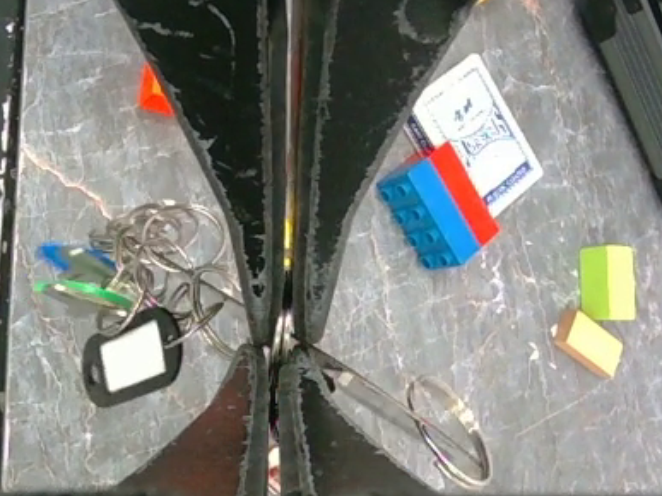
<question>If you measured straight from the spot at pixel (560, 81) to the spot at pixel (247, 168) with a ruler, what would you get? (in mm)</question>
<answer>~482 millimetres</answer>
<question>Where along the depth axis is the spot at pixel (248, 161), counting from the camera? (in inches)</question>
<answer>~3.9 inches</answer>
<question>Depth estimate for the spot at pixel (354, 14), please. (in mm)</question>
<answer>~81 millimetres</answer>
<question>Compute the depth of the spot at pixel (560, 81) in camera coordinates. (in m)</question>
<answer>~0.538 metres</answer>
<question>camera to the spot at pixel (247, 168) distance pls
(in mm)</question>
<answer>~101 millimetres</answer>
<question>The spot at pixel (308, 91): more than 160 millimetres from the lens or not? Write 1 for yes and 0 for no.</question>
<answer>0</answer>
